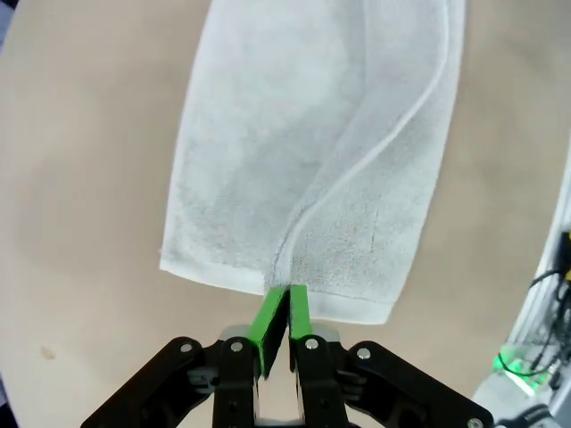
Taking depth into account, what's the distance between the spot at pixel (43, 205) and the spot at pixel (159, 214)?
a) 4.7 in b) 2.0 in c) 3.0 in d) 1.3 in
a) 4.7 in
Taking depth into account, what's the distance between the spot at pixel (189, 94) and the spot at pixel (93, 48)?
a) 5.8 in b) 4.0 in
b) 4.0 in
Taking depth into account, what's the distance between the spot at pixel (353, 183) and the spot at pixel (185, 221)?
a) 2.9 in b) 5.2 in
b) 5.2 in
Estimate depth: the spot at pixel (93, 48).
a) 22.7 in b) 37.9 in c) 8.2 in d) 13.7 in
c) 8.2 in
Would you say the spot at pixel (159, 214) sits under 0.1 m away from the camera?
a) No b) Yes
a) No
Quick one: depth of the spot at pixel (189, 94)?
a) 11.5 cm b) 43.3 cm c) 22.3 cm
c) 22.3 cm
